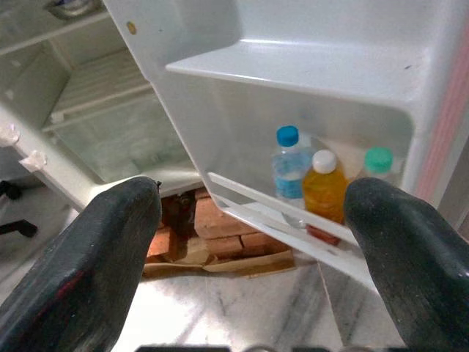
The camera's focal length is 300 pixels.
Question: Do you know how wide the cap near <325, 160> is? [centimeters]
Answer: ~3.1cm

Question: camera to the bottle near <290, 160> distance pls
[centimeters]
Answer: ~43.8cm

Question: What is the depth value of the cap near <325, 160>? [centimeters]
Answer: ~39.5cm

